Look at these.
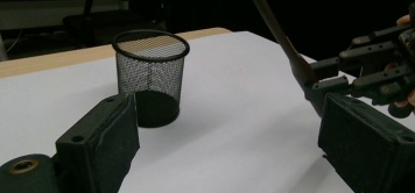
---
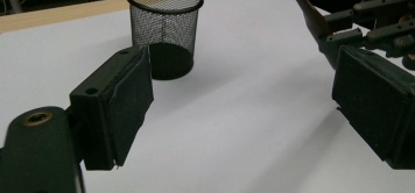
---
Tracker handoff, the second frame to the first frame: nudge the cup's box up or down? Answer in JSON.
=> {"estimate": "down"}
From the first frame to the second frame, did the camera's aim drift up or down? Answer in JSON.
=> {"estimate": "down"}
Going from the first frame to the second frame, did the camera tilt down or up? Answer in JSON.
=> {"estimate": "down"}
